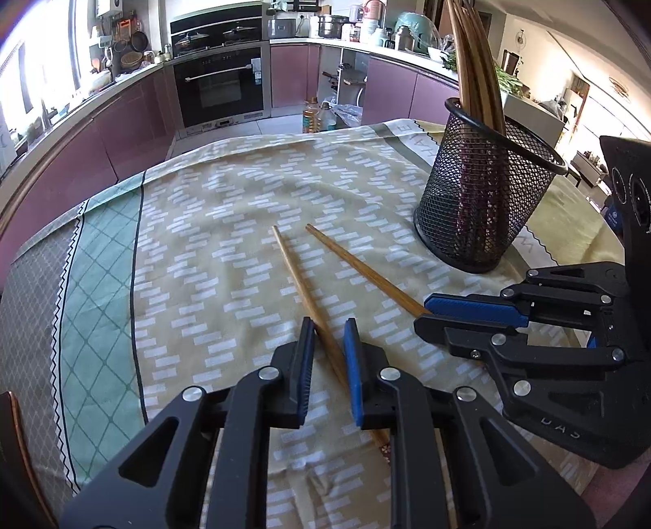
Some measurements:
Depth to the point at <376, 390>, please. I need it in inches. I'd say 2.9 in.
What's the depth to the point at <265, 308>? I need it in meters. Maybe 0.131 m.
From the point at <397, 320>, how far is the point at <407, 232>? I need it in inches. Around 2.7 in, point to point.
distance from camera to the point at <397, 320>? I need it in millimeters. Somewhere near 132 mm.
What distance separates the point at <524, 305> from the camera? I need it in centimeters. 9.7 cm.
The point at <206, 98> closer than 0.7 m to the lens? no
